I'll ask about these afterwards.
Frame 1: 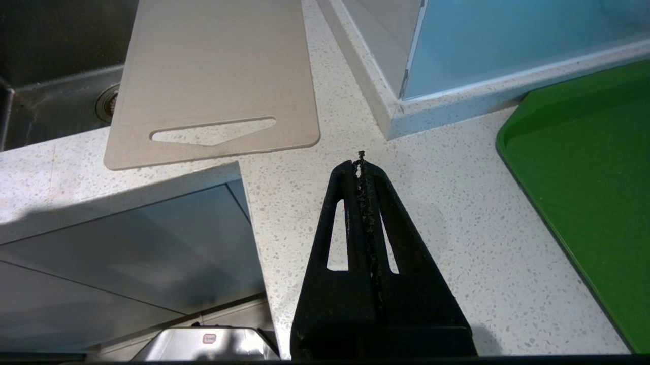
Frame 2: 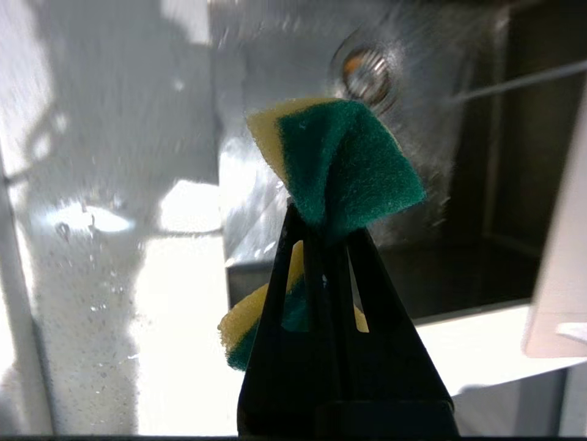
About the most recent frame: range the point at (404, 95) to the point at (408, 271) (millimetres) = 278
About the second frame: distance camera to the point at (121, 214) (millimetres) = 329
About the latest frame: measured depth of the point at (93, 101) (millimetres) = 303
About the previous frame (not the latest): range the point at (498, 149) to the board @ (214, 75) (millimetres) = 342
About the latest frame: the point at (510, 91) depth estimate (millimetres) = 616
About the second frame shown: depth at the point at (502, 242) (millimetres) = 653
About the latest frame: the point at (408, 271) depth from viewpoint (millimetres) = 563
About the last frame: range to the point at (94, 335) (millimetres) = 345
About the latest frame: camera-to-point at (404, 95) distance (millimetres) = 634
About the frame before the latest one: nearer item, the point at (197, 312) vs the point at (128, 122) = point at (128, 122)
